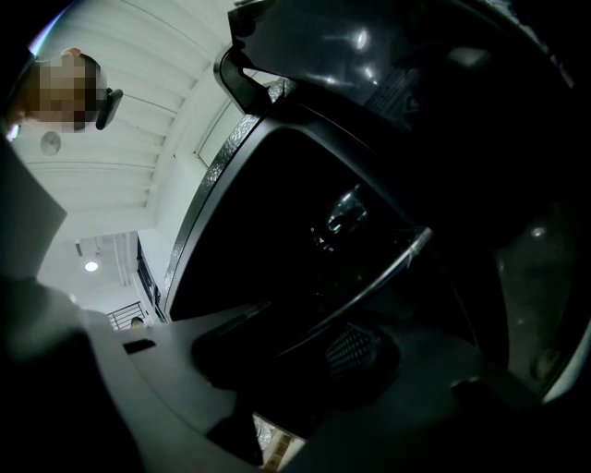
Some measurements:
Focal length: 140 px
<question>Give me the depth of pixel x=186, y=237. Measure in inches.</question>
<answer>4.4 in from the camera.</answer>
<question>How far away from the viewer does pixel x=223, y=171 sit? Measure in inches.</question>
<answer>Pixel x=223, y=171 sits about 3.4 in away.</answer>
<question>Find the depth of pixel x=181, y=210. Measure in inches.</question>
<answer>The camera is 46.9 in from pixel x=181, y=210.</answer>
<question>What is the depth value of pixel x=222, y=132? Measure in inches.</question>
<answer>It's about 43.3 in away.</answer>
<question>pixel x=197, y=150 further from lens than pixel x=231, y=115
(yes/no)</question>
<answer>Yes.</answer>
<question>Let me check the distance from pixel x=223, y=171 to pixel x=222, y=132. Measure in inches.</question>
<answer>Close to 60.6 in.</answer>
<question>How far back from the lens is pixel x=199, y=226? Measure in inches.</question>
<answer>Close to 4.0 in.</answer>
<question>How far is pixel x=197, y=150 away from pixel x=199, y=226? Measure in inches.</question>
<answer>The distance is about 70.3 in.</answer>
